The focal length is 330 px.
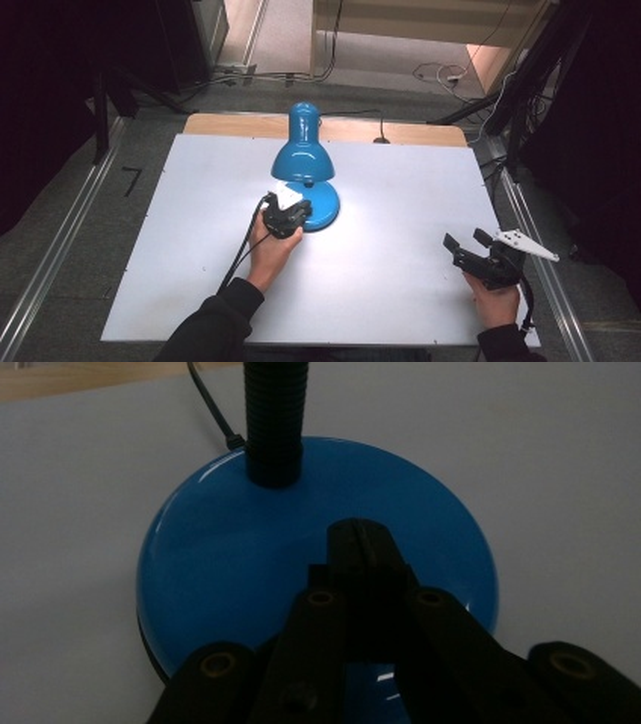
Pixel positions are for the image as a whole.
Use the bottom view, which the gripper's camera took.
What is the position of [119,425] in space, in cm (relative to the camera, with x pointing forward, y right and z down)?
(20.4, -12.6, -7.4)

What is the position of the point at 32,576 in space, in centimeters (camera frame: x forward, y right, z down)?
(13.3, -11.8, 1.4)

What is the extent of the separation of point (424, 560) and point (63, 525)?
161mm

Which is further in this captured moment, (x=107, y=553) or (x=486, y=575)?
(x=107, y=553)

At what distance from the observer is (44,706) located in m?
0.10

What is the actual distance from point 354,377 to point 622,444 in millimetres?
205

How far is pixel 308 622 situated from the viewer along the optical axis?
66 millimetres

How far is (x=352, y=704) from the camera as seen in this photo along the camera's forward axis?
0.08 m

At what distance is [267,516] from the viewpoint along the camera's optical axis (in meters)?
0.13

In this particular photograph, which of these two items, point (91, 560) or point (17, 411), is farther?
point (17, 411)

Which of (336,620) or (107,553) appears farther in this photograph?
(107,553)

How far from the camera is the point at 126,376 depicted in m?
0.27

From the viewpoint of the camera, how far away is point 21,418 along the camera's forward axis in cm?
20.2

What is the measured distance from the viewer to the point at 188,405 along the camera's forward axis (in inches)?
8.91

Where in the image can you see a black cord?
[212, 408]

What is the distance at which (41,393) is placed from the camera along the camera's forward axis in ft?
0.78

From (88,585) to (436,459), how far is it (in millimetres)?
196

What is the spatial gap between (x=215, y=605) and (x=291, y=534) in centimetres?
3.8
